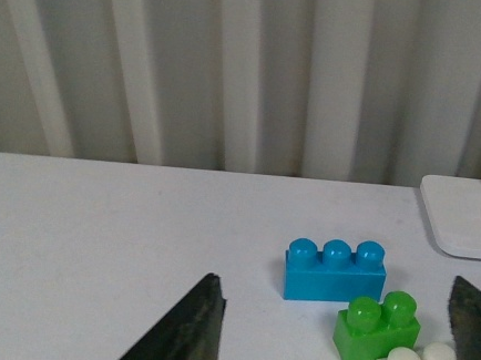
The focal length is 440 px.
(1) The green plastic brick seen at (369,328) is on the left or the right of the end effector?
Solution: right
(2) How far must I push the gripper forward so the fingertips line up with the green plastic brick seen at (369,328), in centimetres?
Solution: 17.7
